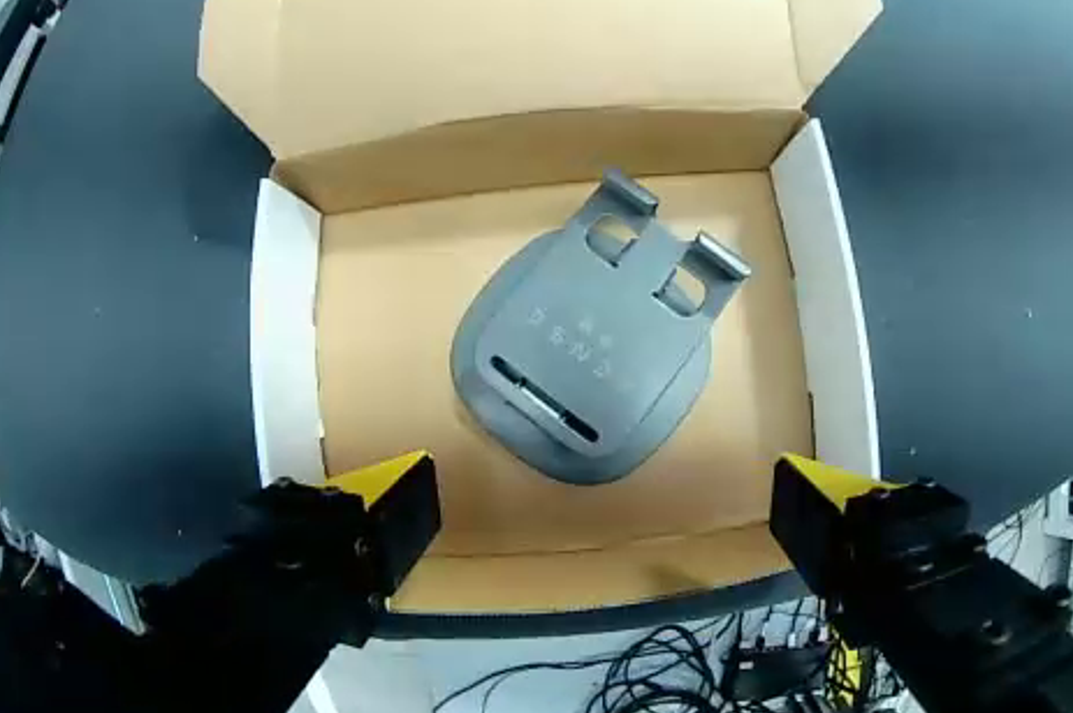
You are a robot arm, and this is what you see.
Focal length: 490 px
Measured side to side, is the grey phone stand at (585,355) larger than 18 centimetres?

Nope.

Please compute the straight-line distance between the grey phone stand at (585,355) and the open box at (283,325). [cm] Just the number.

10.8

